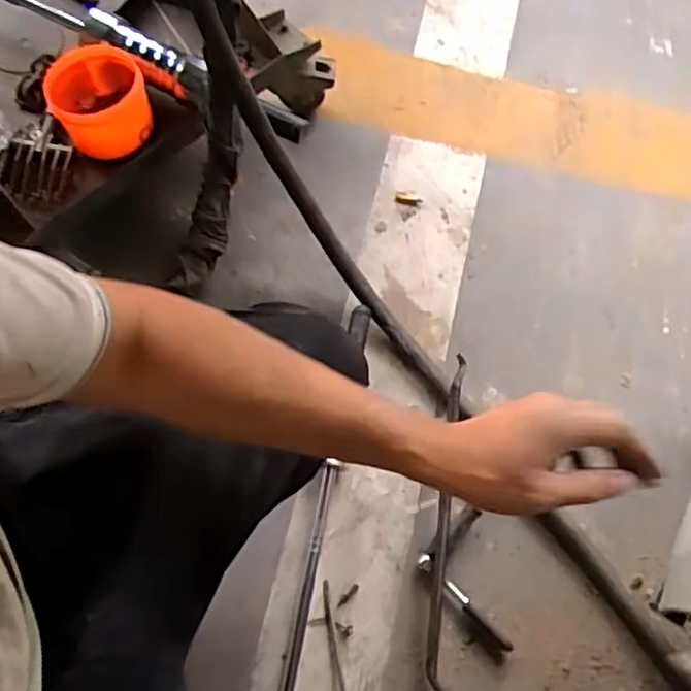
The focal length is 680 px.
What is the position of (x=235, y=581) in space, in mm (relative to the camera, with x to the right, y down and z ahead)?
(-127, 273, 794)

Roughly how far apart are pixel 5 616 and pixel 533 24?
107.3cm

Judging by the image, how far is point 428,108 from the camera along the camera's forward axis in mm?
1030

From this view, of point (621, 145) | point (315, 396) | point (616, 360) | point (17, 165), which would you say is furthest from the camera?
point (621, 145)

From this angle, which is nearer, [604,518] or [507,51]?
[604,518]

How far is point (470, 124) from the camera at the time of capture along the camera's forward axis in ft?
3.387

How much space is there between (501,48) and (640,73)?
0.223 metres

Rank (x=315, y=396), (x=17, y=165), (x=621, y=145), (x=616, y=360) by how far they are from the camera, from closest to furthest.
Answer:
(x=315, y=396) < (x=17, y=165) < (x=616, y=360) < (x=621, y=145)

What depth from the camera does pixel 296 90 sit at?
36.81 inches

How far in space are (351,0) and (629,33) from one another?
1.461 feet

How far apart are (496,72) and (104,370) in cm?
88.7

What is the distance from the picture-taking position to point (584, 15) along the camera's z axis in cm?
109.7

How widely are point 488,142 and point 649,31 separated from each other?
33.6 cm

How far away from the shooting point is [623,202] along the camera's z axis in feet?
3.316

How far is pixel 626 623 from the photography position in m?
0.820

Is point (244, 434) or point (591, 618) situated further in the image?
point (591, 618)

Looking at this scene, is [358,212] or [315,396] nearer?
[315,396]

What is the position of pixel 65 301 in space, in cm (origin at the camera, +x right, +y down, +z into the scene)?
(-15.1, -2.4, 36.9)

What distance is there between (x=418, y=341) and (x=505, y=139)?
35.6 centimetres

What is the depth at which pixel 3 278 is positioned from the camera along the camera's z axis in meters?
0.338

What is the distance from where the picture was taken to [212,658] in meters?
0.777

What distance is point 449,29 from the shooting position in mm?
1077

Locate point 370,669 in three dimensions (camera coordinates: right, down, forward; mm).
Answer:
(29, 372, 785)
